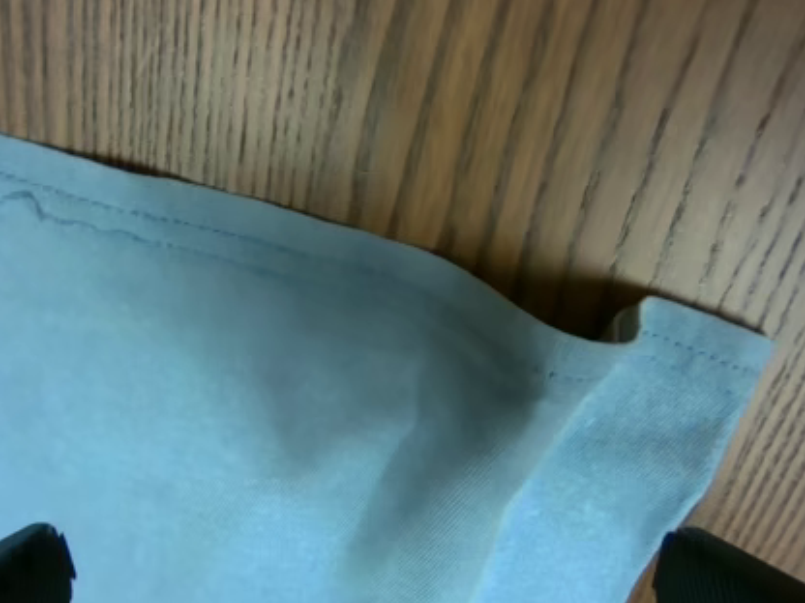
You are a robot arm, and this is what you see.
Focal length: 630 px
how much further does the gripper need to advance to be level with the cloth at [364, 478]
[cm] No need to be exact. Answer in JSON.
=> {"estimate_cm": 7}
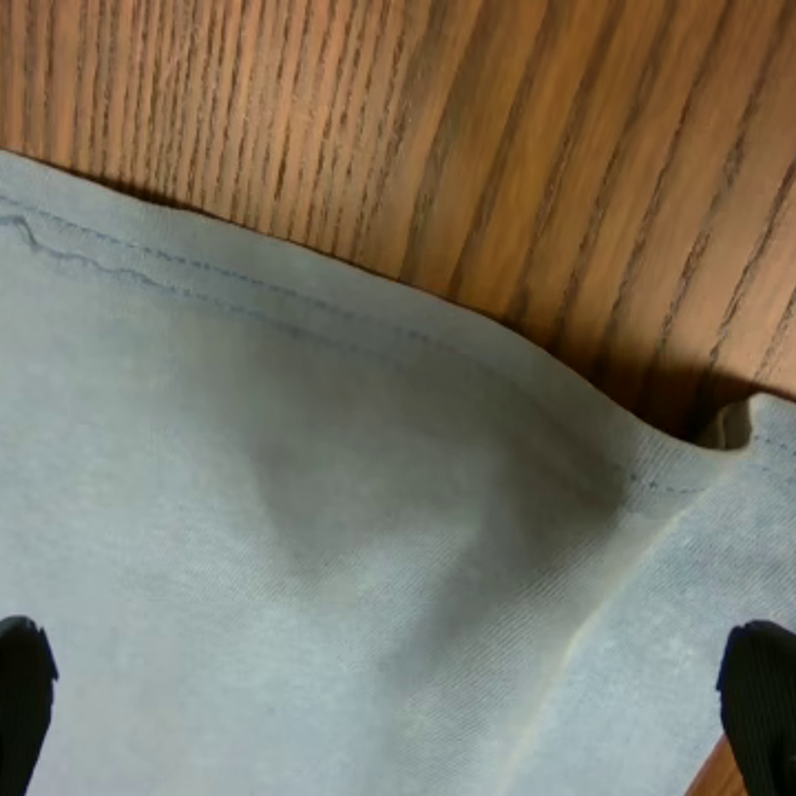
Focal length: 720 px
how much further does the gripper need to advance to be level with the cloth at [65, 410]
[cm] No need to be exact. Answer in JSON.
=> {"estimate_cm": 7}
